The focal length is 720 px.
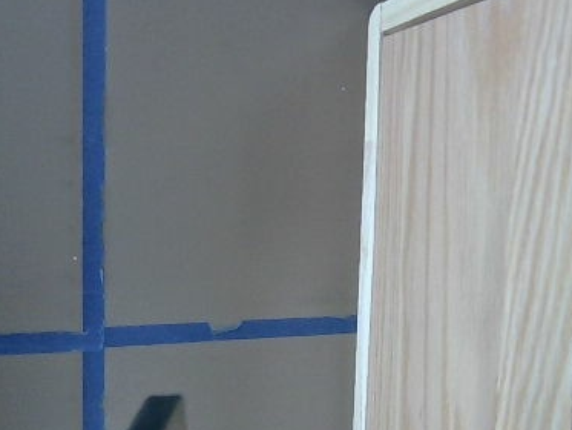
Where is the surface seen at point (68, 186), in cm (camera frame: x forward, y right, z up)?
(33.2, -9.7, 1.3)

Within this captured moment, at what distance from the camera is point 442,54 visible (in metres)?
0.290

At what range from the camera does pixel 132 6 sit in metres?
0.332

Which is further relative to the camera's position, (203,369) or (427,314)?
(203,369)

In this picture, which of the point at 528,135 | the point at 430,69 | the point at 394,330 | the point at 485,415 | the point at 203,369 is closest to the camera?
the point at 528,135

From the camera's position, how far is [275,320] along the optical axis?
36.4 centimetres

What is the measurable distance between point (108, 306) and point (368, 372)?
13.2 centimetres

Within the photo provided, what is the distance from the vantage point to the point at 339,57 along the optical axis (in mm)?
361

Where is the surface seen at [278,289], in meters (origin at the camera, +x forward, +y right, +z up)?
(0.363, -0.004, -0.038)

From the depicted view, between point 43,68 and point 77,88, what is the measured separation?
0.016 m

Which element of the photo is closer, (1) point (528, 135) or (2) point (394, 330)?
(1) point (528, 135)

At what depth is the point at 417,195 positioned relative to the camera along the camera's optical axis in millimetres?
312

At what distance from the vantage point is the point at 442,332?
0.949 feet

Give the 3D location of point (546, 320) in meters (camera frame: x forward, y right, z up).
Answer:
(0.218, 0.082, -0.033)

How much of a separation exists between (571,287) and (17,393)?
24.9cm

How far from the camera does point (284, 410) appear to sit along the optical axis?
370mm

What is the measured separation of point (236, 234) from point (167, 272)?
0.038 m

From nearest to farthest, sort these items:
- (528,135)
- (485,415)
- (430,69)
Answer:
(528,135) → (485,415) → (430,69)

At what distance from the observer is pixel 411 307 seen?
317 millimetres

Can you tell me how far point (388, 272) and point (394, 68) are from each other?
9.6 centimetres

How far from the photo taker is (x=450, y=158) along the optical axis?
285 millimetres

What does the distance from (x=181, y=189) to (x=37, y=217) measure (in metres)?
0.064
